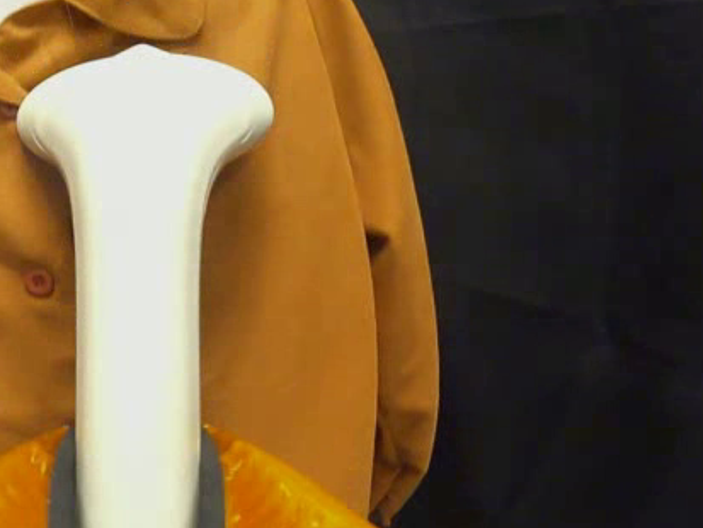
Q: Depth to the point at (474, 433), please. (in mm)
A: 753 millimeters
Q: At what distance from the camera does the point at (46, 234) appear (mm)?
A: 217 millimeters
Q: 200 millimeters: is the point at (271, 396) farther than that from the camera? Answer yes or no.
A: Yes
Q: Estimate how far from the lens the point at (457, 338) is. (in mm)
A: 771 millimeters
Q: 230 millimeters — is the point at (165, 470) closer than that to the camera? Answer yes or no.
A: Yes
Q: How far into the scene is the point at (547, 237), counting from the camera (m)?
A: 0.630 meters
